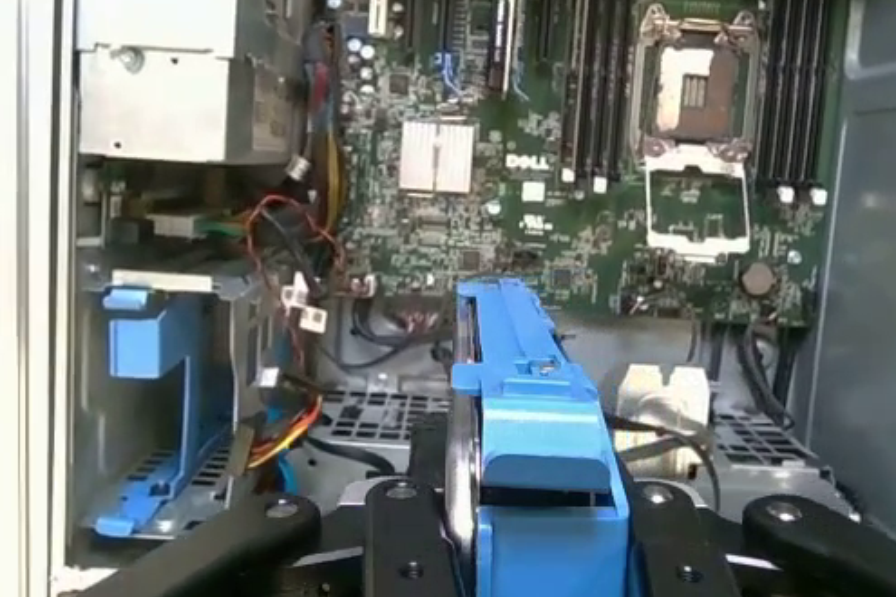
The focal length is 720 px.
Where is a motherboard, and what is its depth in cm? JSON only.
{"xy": [594, 26], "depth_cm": 43.7}
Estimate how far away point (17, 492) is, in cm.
31.3
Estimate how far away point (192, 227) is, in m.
0.367
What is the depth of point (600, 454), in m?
0.103
